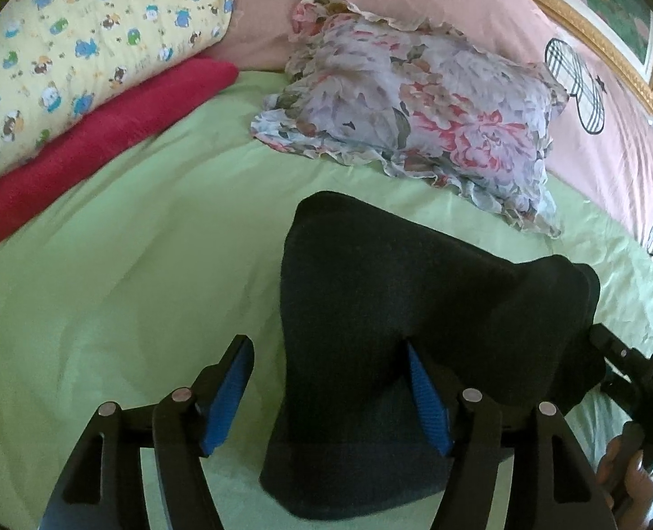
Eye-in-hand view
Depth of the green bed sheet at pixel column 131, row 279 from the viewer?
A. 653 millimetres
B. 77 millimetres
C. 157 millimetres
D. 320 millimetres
C. 157 millimetres
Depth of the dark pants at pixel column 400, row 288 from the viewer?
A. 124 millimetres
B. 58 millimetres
A. 124 millimetres
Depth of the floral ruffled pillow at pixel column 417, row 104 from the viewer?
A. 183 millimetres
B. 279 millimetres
B. 279 millimetres
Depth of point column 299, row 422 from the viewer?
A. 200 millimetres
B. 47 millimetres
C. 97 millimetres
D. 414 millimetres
C. 97 millimetres
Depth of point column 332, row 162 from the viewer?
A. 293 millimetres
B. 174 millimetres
A. 293 millimetres
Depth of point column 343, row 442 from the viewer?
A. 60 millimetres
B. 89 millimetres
B. 89 millimetres
